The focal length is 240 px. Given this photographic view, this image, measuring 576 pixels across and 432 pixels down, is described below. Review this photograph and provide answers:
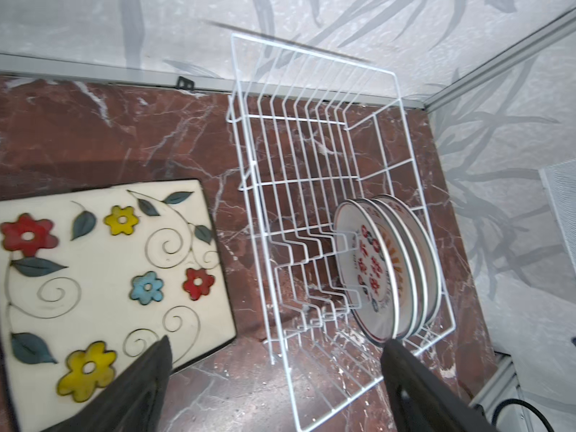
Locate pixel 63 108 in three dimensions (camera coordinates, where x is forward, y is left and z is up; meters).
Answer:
(0.293, 0.286, 0.128)

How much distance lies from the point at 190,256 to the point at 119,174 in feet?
0.460

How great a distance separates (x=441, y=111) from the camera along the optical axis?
0.783 meters

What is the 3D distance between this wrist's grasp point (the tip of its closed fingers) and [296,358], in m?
0.345

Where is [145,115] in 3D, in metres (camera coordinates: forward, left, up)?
(0.342, 0.207, 0.137)

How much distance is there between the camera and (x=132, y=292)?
0.270 meters

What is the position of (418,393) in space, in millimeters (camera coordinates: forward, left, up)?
(72, -37, -48)

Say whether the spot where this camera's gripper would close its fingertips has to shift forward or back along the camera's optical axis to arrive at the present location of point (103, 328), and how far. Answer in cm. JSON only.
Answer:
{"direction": "forward", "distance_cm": 15.6}

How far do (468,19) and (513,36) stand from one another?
201 millimetres

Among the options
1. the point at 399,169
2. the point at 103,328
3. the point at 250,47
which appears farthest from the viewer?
the point at 399,169

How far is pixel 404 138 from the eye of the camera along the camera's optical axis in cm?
66.3

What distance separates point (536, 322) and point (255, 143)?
84.9 centimetres

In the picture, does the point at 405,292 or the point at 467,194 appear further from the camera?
the point at 467,194

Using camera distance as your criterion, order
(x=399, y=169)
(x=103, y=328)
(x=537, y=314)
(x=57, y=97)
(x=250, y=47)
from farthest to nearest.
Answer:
(x=537, y=314) → (x=399, y=169) → (x=250, y=47) → (x=57, y=97) → (x=103, y=328)

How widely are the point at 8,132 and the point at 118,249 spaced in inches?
7.06

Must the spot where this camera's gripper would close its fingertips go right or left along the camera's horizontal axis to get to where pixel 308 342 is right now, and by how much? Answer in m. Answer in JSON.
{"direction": "right", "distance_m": 0.039}

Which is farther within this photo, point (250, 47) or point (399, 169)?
point (399, 169)

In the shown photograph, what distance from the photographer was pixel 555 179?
0.532m

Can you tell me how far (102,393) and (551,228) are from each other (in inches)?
35.29

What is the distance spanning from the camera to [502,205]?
27.42 inches

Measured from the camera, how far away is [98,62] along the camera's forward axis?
33.3cm

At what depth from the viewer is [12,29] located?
265 millimetres

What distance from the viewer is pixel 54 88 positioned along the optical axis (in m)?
0.291

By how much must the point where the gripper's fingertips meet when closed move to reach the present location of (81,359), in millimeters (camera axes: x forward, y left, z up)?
(141, 205, -85)

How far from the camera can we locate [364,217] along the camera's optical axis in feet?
1.120

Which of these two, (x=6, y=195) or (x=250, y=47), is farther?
(x=250, y=47)

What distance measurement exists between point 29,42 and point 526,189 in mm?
1011
